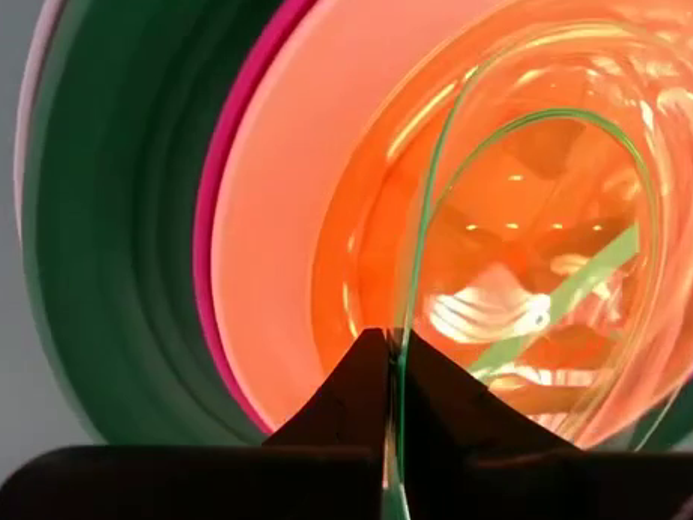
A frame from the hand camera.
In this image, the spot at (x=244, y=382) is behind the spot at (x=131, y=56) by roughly 3.1 cm.
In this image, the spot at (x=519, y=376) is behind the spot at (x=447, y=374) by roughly 8.2 cm.
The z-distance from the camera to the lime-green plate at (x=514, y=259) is 14.9 cm.
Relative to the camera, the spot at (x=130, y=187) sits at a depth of 13.3 cm.
